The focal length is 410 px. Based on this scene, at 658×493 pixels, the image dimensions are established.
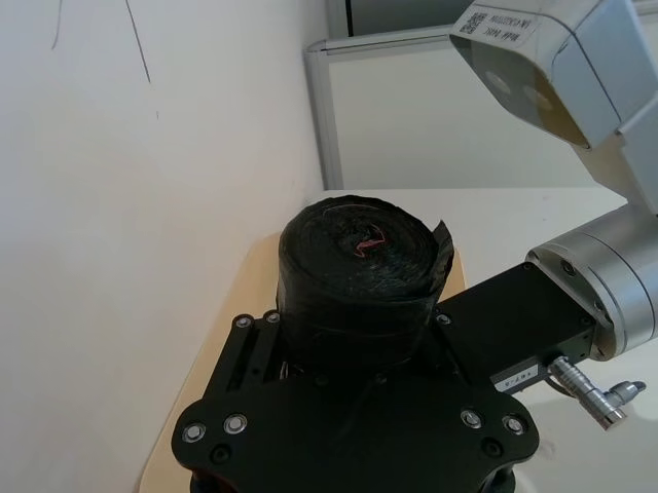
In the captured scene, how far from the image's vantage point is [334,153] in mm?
751

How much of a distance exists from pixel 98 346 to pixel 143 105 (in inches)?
6.60

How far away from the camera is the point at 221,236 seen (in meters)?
0.421

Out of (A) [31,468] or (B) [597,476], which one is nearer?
(A) [31,468]

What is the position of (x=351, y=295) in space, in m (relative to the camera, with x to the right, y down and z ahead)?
(0.006, 0.013, 0.111)

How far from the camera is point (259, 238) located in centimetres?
51.7

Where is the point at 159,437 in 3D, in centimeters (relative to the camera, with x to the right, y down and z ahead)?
(-14.0, 15.7, 33.3)

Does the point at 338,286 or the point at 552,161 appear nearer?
the point at 338,286

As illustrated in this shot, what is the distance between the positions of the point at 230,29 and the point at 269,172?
0.601ft

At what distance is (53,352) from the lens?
0.233 m

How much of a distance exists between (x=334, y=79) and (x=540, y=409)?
1.847 ft

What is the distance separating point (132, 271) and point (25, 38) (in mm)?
154

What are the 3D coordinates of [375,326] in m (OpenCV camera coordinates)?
(0.014, 0.022, 0.115)

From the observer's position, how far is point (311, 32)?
666 millimetres

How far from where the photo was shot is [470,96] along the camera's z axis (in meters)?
0.667

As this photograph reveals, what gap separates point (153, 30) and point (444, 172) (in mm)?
573

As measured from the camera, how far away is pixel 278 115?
0.545 metres

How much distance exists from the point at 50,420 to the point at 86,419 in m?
0.030

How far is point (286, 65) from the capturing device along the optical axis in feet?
1.825

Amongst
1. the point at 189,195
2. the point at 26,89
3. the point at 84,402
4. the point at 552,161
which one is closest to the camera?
the point at 26,89

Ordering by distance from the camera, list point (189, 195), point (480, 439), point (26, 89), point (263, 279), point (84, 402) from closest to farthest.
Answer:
1. point (480, 439)
2. point (26, 89)
3. point (84, 402)
4. point (189, 195)
5. point (263, 279)

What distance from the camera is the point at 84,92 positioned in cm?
23.1
